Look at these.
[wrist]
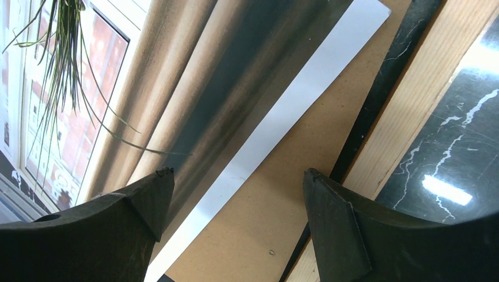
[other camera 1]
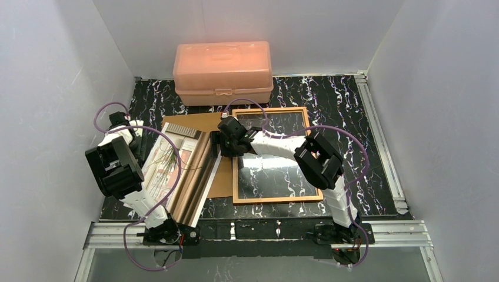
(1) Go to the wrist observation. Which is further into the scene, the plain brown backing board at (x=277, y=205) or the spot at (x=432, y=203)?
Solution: The plain brown backing board at (x=277, y=205), by depth.
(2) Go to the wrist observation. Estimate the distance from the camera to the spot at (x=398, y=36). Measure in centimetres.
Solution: 11.5 centimetres.
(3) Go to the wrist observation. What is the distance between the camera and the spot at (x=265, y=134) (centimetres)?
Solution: Roughly 16.0 centimetres from the viewpoint.
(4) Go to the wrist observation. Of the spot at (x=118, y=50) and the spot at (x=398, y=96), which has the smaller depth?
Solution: Pretty sure it's the spot at (x=398, y=96).
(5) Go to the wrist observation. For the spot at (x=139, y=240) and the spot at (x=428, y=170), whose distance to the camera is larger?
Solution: I'd go with the spot at (x=428, y=170).
